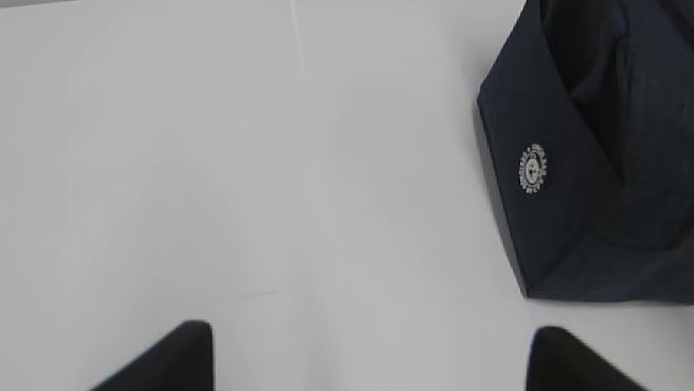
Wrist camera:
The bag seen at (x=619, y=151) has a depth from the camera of 32.8cm.
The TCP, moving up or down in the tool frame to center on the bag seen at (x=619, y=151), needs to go 2.5cm down.
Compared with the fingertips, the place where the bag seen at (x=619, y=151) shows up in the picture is higher.
